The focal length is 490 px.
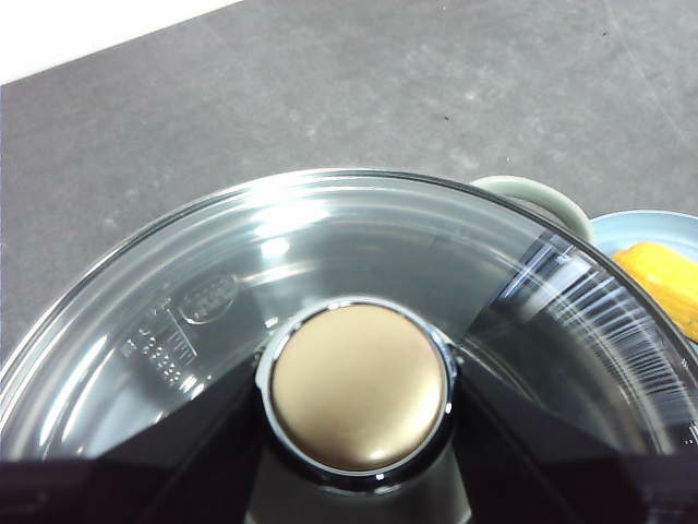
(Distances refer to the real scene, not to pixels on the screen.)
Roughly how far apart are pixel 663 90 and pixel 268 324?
0.47 metres

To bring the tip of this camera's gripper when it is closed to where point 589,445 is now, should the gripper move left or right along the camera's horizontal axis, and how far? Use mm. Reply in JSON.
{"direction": "right", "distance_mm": 38}

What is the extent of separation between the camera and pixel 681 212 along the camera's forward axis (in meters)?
0.39

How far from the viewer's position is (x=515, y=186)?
0.827ft

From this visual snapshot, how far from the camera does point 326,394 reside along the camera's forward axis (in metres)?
0.10

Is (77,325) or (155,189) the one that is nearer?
(77,325)

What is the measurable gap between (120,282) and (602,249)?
1.023 feet

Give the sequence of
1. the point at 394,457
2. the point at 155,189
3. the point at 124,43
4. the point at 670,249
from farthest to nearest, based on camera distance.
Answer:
the point at 124,43
the point at 155,189
the point at 670,249
the point at 394,457

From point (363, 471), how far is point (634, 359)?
4.49 inches

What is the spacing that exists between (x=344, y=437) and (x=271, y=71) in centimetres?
46.1

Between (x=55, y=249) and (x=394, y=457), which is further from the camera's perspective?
(x=55, y=249)

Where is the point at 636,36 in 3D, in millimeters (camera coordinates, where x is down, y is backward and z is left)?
(-235, -516, -290)

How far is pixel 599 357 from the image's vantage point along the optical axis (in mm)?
166

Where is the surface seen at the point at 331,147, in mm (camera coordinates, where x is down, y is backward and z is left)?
(-100, -429, 23)

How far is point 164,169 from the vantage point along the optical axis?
41.6 centimetres

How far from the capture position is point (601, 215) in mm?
385

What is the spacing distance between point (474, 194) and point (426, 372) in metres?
0.10

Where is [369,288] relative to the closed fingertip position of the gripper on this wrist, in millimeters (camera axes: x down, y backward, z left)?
(-17, -51, -5)

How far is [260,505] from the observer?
4.24 inches

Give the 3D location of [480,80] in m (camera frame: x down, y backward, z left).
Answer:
(-0.176, -0.479, -0.119)

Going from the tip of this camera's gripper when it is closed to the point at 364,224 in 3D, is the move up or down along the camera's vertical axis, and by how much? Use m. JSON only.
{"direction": "up", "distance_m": 0.041}

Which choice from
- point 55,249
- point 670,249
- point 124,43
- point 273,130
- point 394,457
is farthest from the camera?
point 124,43

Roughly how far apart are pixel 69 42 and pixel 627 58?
0.56 metres

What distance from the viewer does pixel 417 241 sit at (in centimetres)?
18.2

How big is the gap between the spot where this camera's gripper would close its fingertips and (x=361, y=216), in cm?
6.6

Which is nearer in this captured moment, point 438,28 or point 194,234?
point 194,234

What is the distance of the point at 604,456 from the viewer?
0.07 meters
